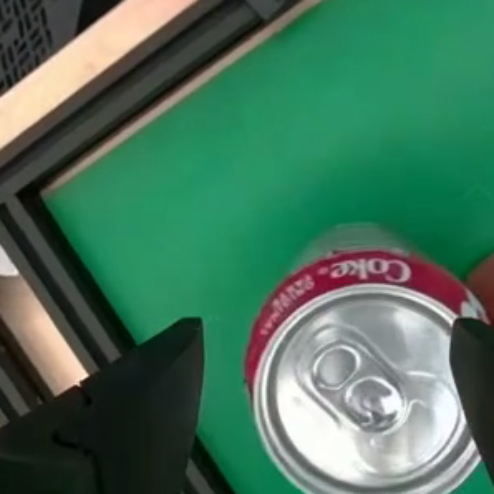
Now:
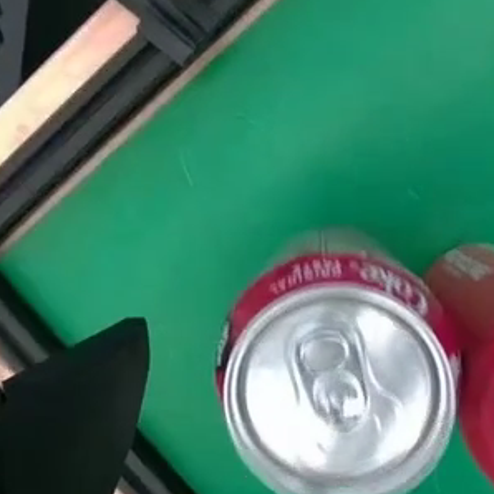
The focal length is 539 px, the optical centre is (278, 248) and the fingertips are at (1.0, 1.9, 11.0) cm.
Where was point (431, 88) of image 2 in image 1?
out of view
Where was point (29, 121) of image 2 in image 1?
[96, 61]
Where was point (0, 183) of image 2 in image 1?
[60, 119]
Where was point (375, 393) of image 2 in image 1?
[412, 393]
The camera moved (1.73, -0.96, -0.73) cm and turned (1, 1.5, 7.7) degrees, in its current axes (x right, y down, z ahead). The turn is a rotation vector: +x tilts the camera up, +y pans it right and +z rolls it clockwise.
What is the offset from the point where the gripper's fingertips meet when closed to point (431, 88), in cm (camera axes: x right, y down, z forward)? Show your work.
Match in image 1: out of view, so can't triangulate
Estimated depth ~ 23.0 cm
Right of the camera = (x - centre x) * depth / focal length = (431 - 278) * 23.0 / 539 = 6.5 cm
Down from the camera = (y - centre y) * depth / focal length = (88 - 248) * 23.0 / 539 = -6.8 cm
From the fingertips = (right, down, depth) - fingertips = (6.5, -6.8, 23.0) - (1.0, 1.9, 11.0) = (5.5, -8.7, 12.0) cm
Between the fingers? no
